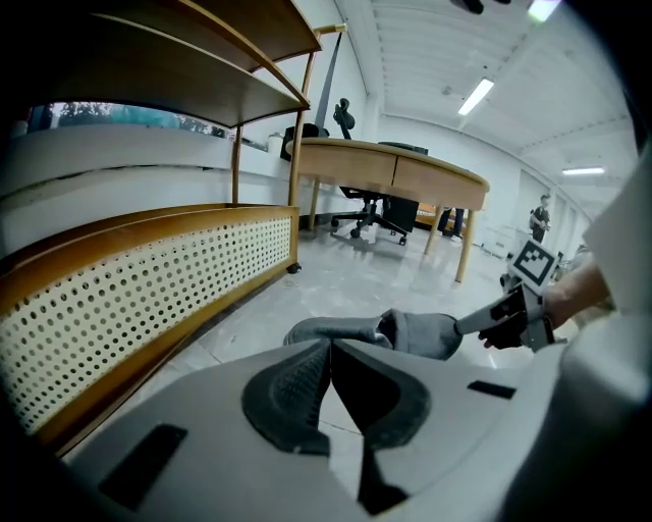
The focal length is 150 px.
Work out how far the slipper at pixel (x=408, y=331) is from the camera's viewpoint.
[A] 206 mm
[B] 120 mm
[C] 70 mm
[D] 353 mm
A
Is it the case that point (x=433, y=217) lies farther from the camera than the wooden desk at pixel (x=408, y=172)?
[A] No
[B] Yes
B
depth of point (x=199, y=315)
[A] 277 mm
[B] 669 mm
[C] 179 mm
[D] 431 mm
C
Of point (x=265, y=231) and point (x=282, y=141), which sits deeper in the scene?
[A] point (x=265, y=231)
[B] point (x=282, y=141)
B
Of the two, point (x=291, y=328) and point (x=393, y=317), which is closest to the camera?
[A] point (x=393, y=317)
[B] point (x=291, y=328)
A
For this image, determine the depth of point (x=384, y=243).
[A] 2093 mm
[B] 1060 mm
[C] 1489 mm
B
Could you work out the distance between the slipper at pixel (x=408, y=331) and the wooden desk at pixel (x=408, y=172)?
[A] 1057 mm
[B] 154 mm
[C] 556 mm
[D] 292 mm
C
